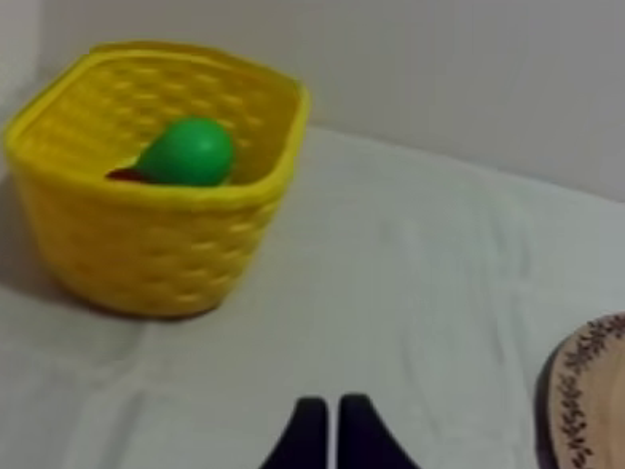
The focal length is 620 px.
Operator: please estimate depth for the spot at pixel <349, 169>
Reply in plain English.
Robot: The depth is 60.8 cm.
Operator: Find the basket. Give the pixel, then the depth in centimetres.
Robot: <160, 232>, 33.5 cm
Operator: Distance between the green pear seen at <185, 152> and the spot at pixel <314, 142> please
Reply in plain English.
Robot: It's about 22.9 cm.
